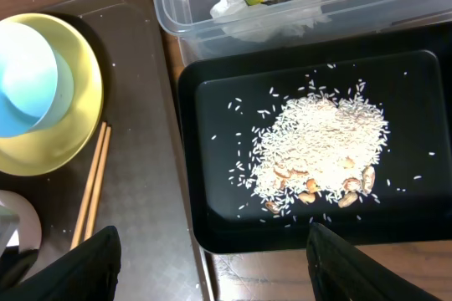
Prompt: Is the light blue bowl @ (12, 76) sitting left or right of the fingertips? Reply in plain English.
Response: To bring the tool in line with the light blue bowl, nudge it left.

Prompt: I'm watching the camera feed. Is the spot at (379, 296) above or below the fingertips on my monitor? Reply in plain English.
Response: The spot at (379, 296) appears below the fingertips in the camera image.

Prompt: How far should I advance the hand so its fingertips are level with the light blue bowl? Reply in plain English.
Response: Along the tool axis, the light blue bowl sits beyond the tool tip by 25.9 centimeters.

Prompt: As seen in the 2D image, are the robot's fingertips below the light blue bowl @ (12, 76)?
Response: Yes.

